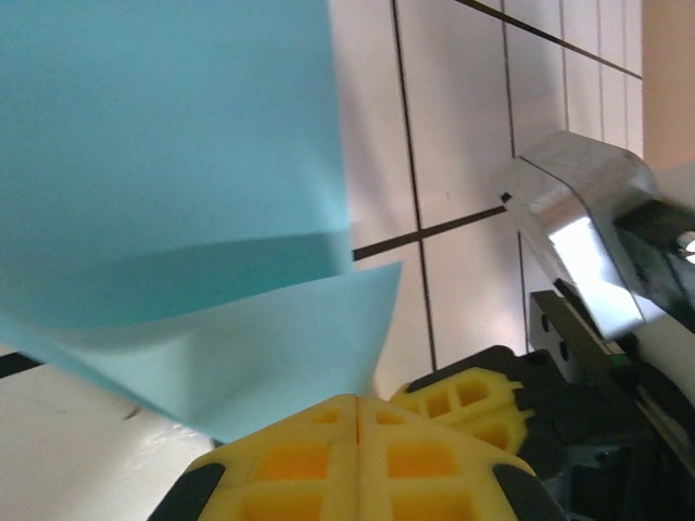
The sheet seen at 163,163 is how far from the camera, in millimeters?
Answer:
98 millimeters
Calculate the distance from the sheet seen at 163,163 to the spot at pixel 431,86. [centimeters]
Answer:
12.2 centimeters
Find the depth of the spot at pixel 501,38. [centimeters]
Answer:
22.5 centimeters
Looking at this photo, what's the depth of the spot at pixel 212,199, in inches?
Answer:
4.2 inches
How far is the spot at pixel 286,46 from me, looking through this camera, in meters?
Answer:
0.123 meters
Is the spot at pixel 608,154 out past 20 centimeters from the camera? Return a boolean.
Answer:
false
